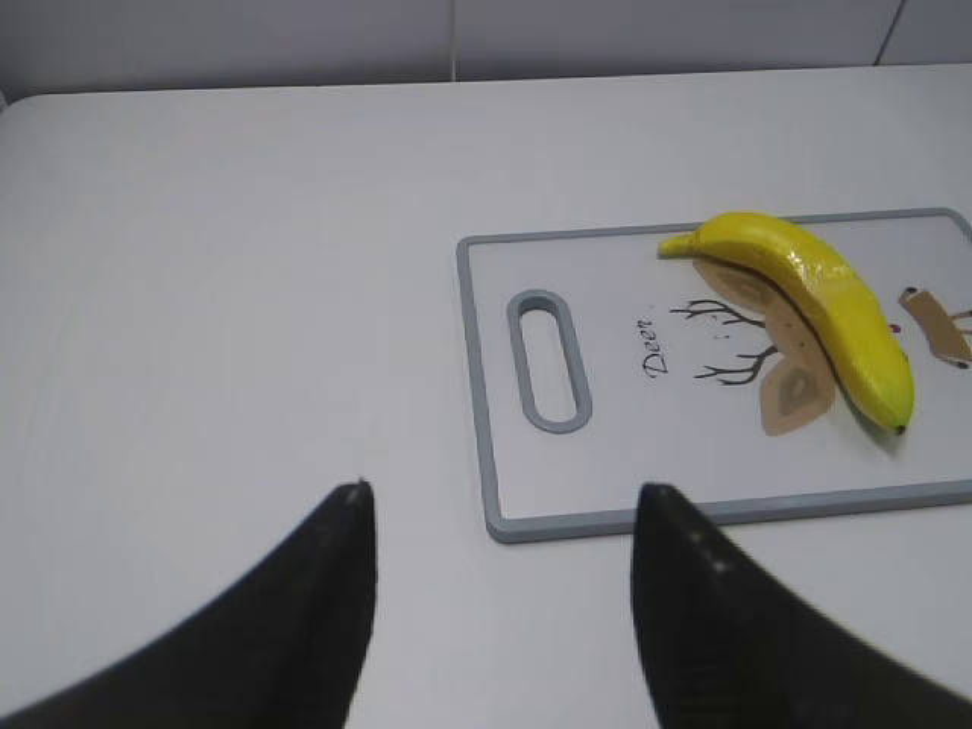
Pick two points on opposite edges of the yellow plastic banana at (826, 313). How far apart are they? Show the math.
Actual size ≈ 16.0 cm
Edges: (709, 222), (912, 381)
Apparent size = √((912 − 709)² + (381 − 222)²) = 258 px
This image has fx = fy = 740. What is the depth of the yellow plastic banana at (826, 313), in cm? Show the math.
Depth = focal length × actual size ÷ apparent size = 740 × 16.0 ÷ 258 = 45.9 cm
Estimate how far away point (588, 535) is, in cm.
37.8
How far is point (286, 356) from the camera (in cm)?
45.8
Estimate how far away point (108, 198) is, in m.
0.566
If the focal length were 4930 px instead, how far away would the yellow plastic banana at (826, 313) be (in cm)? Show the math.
Depth = focal length × actual size ÷ apparent size = 4930 × 16.0 ÷ 258 = 305.7 cm
